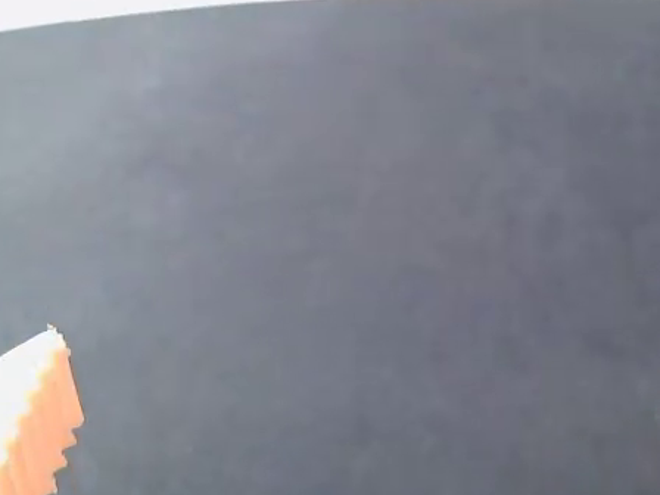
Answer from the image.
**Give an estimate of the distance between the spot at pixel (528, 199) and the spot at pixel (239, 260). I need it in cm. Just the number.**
21.6

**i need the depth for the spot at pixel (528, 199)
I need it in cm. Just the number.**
58.7

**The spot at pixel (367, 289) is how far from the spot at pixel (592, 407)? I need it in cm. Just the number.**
17.4

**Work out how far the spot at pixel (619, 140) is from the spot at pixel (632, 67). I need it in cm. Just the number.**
12.6

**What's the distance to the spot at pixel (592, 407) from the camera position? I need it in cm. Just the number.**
44.4

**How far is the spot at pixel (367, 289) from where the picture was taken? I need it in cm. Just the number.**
54.3

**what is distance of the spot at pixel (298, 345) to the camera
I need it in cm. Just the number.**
51.5

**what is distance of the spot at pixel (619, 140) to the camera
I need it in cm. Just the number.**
62.4

